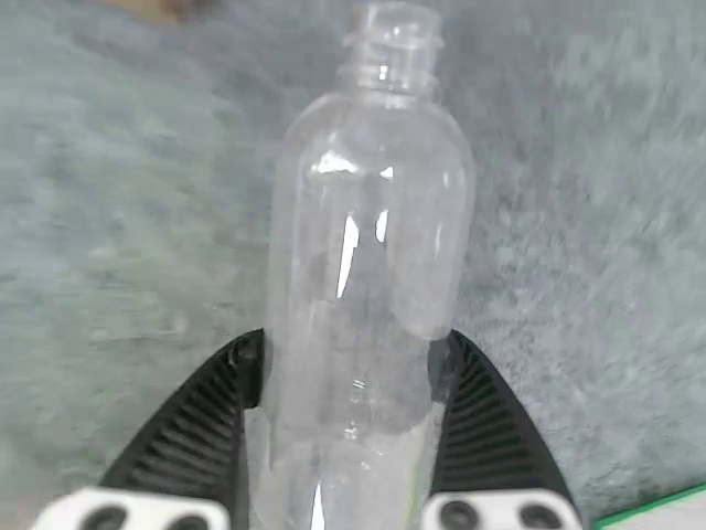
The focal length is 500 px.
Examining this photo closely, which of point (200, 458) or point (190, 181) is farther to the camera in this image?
point (190, 181)

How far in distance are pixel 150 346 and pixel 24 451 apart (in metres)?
0.060

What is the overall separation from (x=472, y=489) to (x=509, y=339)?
0.463 ft

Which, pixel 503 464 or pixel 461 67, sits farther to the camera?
pixel 461 67

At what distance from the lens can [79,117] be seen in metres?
0.177

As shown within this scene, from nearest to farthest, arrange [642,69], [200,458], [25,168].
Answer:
1. [200,458]
2. [25,168]
3. [642,69]

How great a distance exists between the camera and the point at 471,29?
0.201m

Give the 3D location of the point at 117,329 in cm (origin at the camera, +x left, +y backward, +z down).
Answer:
(9.2, -18.6, 2.4)

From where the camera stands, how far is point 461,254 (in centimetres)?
19.8

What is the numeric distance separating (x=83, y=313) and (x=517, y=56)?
0.198 m

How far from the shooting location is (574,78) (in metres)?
0.210

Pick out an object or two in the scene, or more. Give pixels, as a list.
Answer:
- clear plastic bottle (371, 242)

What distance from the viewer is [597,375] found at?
22.6 centimetres

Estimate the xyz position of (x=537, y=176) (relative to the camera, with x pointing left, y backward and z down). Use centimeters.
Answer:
(-7.2, -20.7, -3.7)

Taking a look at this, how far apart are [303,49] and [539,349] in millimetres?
159

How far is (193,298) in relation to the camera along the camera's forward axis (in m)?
0.190

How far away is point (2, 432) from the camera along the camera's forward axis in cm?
18.3

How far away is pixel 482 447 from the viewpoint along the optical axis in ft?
0.302
